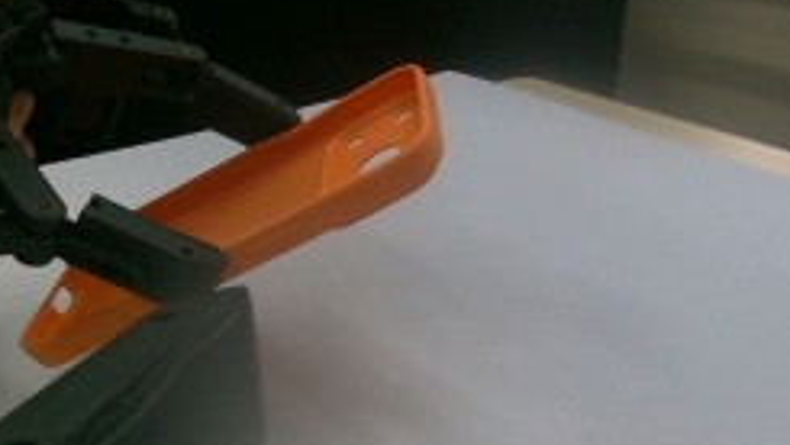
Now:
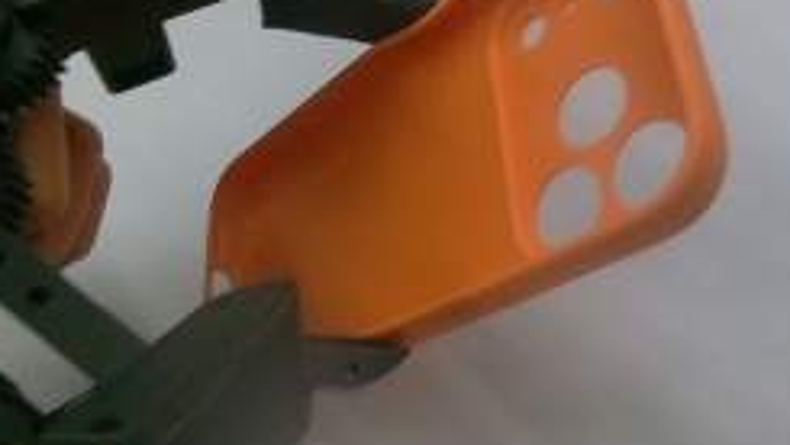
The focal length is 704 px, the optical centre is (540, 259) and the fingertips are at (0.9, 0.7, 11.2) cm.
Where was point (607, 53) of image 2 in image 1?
[394, 141]
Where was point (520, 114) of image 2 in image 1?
[336, 174]
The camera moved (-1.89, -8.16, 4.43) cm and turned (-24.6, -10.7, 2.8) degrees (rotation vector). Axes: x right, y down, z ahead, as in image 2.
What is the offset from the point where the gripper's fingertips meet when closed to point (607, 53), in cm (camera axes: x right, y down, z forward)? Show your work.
In image 1: (394, 141)
Lens distortion: small
Without the rotation = (394, 141) rotated by (24.6, 10.7, -2.8) degrees = (500, -205)
Disparity in y = -205 - 53 = -258 px
Pixels from centre = -205 - 259 = -464 px
Depth = (focal length × move down - pixels from centre × move ahead) / disparity = (704 × (-8.16) - (-464) × 4.43) / (-258) = (-5744.64 - (-2055.52)) / (-258) = -3689.12 / (-258) = 14.3 cm
Right of the camera = (x - centre x) × depth / focal length = (607 - 540) × 14.3 / 704 = 1.4 cm
Down from the camera = (y - centre y) × depth / focal length = (53 - 259) × 14.3 / 704 = -4.2 cm
Offset = (right, down, depth) - fingertips = (1.4, -4.2, 14.3) - (0.9, 0.7, 11.2) = (0.5, -4.9, 3.1) cm
If I closed now, would that point be between the fingertips? no
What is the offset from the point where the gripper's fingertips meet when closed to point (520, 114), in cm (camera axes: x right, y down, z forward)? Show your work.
In image 1: (336, 174)
Lens distortion: small
Without the rotation = (336, 174) rotated by (24.6, 10.7, -2.8) degrees = (442, -153)
Disparity in y = -153 - 114 = -267 px
Pixels from centre = -153 - 259 = -412 px
Depth = (focal length × move down - pixels from centre × move ahead) / disparity = (704 × (-8.16) - (-412) × 4.43) / (-267) = (-5744.64 - (-1825.16)) / (-267) = -3919.48 / (-267) = 14.7 cm
Right of the camera = (x - centre x) × depth / focal length = (520 - 540) × 14.7 / 704 = -0.4 cm
Down from the camera = (y - centre y) × depth / focal length = (114 - 259) × 14.7 / 704 = -3.0 cm
Offset = (right, down, depth) - fingertips = (-0.4, -3.0, 14.7) - (0.9, 0.7, 11.2) = (-1.3, -3.7, 3.5) cm
If I closed now, would that point be between the fingertips? no
